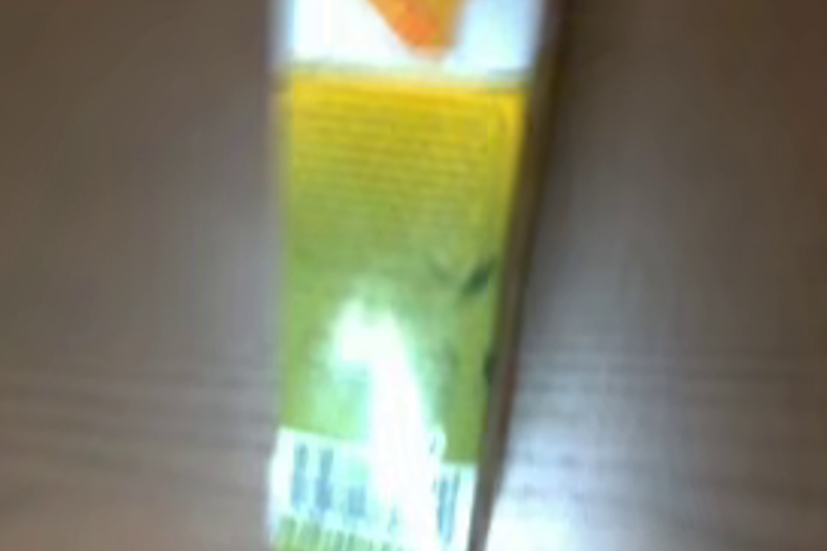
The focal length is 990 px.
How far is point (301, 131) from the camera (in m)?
0.15
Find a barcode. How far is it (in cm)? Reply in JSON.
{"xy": [392, 501], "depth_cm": 17.3}
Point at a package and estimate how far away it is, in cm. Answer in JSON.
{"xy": [410, 7], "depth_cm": 14.1}
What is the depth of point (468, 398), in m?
0.16
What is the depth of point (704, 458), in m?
0.21
